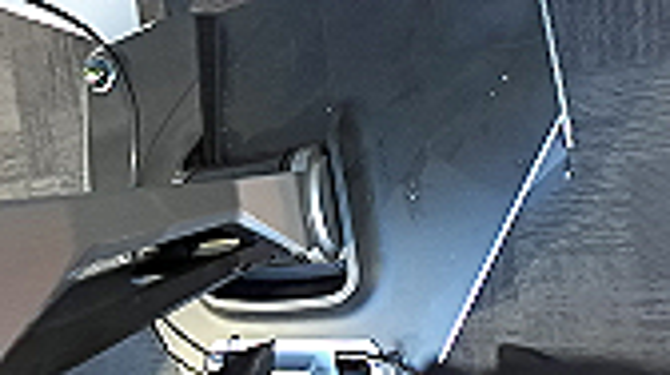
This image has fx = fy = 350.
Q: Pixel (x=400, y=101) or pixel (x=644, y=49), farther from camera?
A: Pixel (x=644, y=49).
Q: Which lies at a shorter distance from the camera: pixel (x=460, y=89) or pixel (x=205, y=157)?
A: Pixel (x=460, y=89).
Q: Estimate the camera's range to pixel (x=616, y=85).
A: Around 22.3 inches.
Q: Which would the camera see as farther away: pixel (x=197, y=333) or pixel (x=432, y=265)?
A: Pixel (x=197, y=333).
